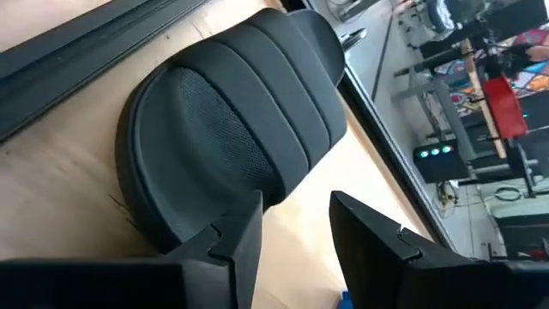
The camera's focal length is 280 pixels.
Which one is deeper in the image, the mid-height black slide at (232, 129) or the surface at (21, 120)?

The mid-height black slide at (232, 129)

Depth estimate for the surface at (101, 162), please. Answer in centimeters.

Around 12.6 centimetres

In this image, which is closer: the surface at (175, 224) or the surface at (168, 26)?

The surface at (175, 224)

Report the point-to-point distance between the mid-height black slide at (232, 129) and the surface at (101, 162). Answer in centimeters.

Around 6.2 centimetres

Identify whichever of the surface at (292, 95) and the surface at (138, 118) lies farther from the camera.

The surface at (292, 95)

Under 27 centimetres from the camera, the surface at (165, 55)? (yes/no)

Yes

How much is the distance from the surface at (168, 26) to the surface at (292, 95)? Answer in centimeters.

Around 8.4 centimetres

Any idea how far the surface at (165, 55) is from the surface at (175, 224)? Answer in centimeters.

Around 10.1 centimetres

